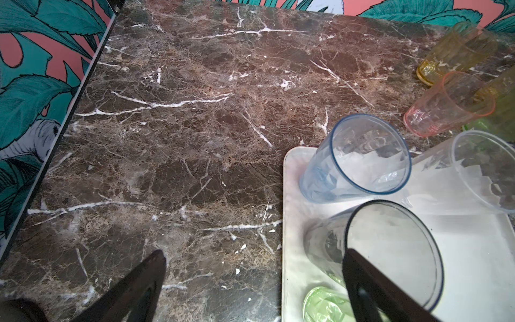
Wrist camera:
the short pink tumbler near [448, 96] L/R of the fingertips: right
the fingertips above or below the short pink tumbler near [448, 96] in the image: below
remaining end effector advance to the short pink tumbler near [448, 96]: 0.23 metres
